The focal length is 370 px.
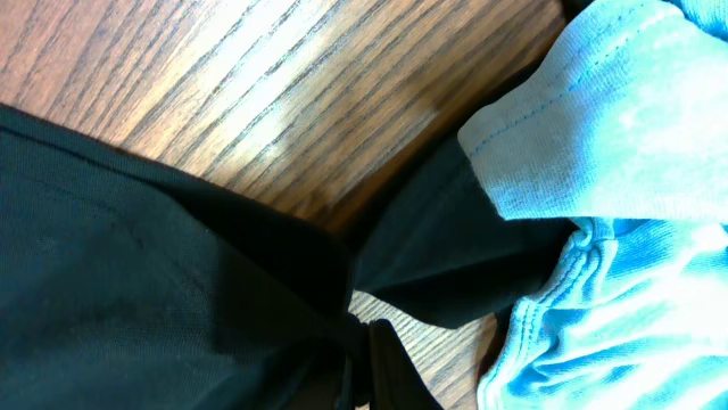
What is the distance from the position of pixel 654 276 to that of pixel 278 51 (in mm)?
144

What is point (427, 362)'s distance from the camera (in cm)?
16.8

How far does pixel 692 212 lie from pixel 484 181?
4.5cm

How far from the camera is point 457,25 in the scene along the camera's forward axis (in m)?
0.121

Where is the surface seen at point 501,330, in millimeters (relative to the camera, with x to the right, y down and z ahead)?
(62, 56, 162)

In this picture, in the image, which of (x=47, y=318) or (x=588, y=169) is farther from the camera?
(x=47, y=318)

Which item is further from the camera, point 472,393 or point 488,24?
point 472,393

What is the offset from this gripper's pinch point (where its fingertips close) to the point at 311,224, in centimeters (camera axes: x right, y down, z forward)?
(-1.9, -2.7, 4.8)

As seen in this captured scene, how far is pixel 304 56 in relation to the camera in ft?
0.407

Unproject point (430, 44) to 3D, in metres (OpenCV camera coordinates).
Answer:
(0.023, -0.053, 0.123)

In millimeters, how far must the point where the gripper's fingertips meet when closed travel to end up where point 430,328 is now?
77

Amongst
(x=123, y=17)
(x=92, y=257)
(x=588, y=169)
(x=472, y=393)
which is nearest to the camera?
(x=588, y=169)

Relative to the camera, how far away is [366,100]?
5.08 inches

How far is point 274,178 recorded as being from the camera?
138mm

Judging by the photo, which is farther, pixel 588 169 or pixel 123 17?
pixel 123 17

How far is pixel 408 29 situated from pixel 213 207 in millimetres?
95

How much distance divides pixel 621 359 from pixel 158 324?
185 mm

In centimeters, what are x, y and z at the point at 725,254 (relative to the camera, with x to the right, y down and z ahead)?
(13.1, 1.8, 13.1)

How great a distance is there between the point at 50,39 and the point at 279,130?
0.261ft

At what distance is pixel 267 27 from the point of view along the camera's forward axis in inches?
4.76

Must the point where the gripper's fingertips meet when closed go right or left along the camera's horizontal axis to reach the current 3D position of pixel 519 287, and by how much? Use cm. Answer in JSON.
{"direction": "right", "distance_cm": 5.7}

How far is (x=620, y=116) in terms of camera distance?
8.3cm

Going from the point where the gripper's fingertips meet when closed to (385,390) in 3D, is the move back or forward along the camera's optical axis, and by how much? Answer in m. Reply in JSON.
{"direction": "back", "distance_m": 0.036}

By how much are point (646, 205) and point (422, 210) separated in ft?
0.213

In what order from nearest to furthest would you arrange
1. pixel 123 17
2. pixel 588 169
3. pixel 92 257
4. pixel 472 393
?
1. pixel 588 169
2. pixel 123 17
3. pixel 92 257
4. pixel 472 393

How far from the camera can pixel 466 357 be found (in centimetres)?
16.8

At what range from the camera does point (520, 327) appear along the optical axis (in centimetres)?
14.6
